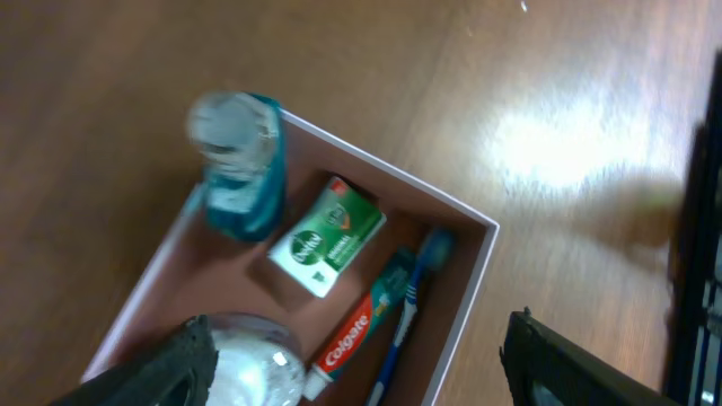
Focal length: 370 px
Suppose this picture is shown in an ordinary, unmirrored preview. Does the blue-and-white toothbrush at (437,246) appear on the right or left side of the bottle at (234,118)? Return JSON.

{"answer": "right"}

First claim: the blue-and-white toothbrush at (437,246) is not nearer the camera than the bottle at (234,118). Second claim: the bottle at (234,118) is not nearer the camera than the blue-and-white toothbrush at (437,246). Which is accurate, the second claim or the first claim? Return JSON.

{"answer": "the first claim"}

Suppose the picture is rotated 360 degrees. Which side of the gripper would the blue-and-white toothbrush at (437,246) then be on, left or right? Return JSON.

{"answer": "right"}

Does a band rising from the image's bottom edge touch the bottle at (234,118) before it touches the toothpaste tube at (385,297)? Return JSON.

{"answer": "no"}

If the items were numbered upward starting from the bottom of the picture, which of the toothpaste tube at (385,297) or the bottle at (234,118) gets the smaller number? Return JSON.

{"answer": "the toothpaste tube"}

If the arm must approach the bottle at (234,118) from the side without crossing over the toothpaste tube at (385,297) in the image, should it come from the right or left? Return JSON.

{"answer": "left"}

